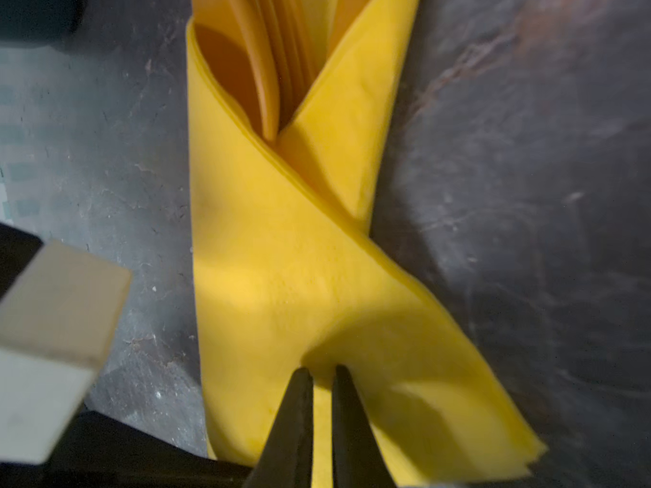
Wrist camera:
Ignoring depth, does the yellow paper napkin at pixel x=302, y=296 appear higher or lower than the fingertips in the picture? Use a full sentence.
In the picture, the yellow paper napkin at pixel x=302, y=296 appears higher than the fingertips.
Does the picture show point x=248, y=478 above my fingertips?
No.
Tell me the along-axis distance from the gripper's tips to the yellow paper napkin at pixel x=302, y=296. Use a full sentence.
The along-axis distance from the fingertips to the yellow paper napkin at pixel x=302, y=296 works out to 0.9 cm.
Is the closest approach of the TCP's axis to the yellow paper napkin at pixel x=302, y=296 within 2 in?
Yes.
